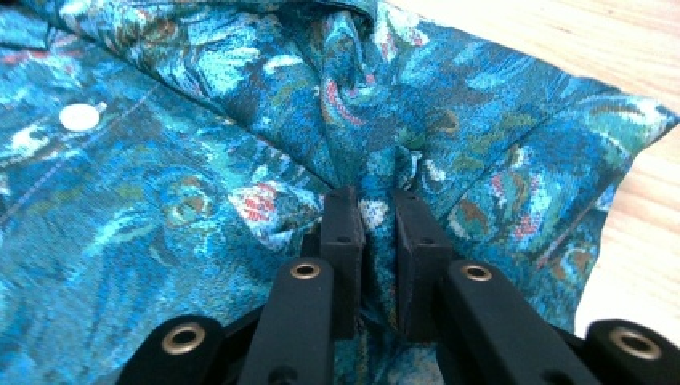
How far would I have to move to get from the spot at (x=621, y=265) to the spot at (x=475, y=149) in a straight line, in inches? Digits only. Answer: 2.4
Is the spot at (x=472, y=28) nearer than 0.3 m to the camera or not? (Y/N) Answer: Y.
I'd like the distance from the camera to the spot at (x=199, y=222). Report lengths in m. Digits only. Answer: 0.092
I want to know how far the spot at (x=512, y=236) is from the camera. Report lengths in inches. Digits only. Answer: 3.5
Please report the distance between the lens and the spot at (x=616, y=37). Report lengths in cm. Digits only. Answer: 17.2
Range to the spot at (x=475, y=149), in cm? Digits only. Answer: 10.5
